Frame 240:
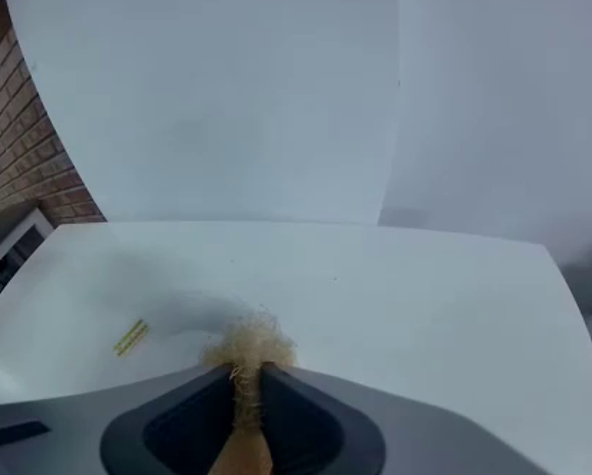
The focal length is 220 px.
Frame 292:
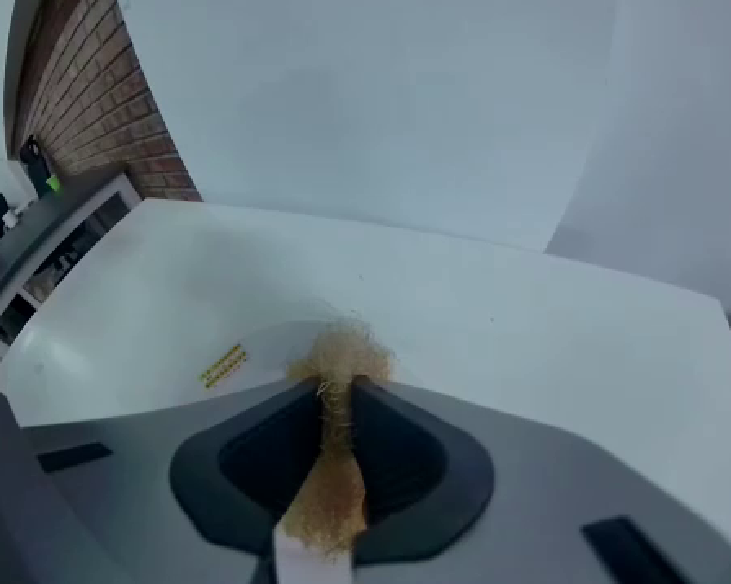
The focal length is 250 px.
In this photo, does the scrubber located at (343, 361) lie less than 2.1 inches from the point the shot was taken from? no
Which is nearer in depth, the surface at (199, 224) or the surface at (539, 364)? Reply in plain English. The surface at (539, 364).
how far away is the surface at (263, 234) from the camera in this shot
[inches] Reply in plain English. Its depth is about 9.0 inches.
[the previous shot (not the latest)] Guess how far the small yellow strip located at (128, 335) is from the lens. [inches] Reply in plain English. Somewhere near 5.2 inches.
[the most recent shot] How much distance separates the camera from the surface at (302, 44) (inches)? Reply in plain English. I'd estimate 4.3 inches.
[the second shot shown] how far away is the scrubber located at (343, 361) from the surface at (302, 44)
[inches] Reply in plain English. Around 7.7 inches.
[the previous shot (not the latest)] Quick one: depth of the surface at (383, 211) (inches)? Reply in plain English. Roughly 16.9 inches from the viewpoint.
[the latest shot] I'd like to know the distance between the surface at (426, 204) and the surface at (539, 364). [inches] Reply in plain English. Around 5.5 inches.
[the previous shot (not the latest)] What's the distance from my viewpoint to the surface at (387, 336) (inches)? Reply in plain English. Somewhere near 5.9 inches.
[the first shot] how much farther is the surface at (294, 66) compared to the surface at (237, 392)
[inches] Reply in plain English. Depth difference is 2.2 inches.
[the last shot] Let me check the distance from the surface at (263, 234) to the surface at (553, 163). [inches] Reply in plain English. Best guess: 9.8 inches.
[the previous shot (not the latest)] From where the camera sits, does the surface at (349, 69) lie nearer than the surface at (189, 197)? yes
